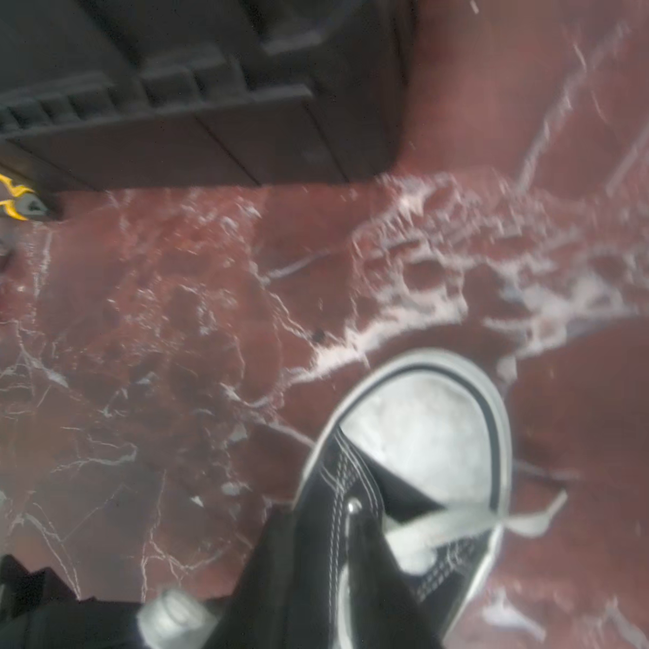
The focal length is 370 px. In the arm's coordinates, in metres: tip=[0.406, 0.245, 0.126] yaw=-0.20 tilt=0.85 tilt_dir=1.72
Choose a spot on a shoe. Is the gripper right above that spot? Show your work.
Shoe: at (408, 467)
Spot straight below the gripper: (380, 496)
Error right in the image ≈ 0.014 m
Error up in the image ≈ 0.012 m
Image right, in the arm's axes = (cos(yaw), sin(yaw)) = (cos(-0.20), sin(-0.20)) = (0.980, -0.199)
Image up, in the arm's axes = (-sin(yaw), cos(yaw)) = (0.199, 0.980)
Move = error right × image right + error up × image up = 0.014 × (0.980, -0.199) + 0.012 × (0.199, 0.980) = (0.016, 0.009) m
Target = tip + move = (0.406, 0.245) + (0.016, 0.009) = (0.422, 0.254) m
Length of the move = √(0.016² + 0.009²) = 0.018 m
Lined up (within 0.02 m)? 0.018 < 0.02, so yes
